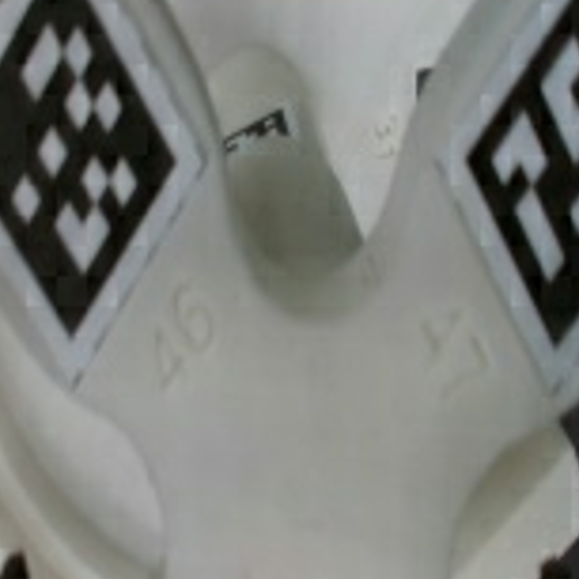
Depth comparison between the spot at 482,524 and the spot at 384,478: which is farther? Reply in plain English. Of the spot at 482,524 and the spot at 384,478, the one with the larger depth is the spot at 482,524.
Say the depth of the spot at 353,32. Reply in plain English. The z-distance from the camera to the spot at 353,32 is 18.5 centimetres.
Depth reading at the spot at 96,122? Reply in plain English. The distance between the lens and the spot at 96,122 is 7.4 centimetres.
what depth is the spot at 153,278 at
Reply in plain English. From the lens, the spot at 153,278 is about 7.7 centimetres away.
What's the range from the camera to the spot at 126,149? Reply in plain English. Relative to the camera, the spot at 126,149 sits at a depth of 7.5 centimetres.
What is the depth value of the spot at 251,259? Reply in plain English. The z-distance from the camera to the spot at 251,259 is 8.1 centimetres.
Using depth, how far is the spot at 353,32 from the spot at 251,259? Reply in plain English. The Euclidean distance from the spot at 353,32 to the spot at 251,259 measures 11.5 centimetres.
